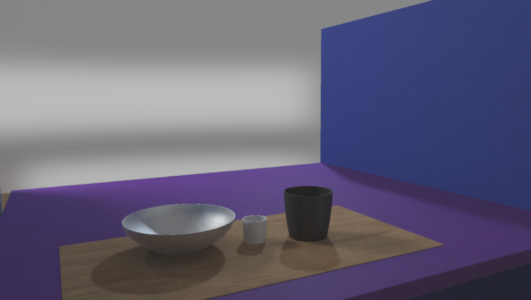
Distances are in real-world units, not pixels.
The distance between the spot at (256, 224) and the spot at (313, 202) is 11.9 cm.
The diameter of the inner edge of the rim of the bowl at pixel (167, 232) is 20.7 cm.
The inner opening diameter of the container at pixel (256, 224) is 4.6 cm.
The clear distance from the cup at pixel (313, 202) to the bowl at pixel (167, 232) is 10.6 cm.
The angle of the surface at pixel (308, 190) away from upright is 2 deg.
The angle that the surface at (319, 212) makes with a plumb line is 5 deg.
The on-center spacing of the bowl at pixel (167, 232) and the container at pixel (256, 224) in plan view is 14.7 cm.
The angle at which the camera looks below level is 7 deg.
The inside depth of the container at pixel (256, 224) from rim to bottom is 4.3 cm.
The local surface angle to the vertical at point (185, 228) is 57 deg.
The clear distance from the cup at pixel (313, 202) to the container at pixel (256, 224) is 4.2 cm.
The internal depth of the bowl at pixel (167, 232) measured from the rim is 5.8 cm.
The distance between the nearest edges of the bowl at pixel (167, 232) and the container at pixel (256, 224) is 2.1 cm.
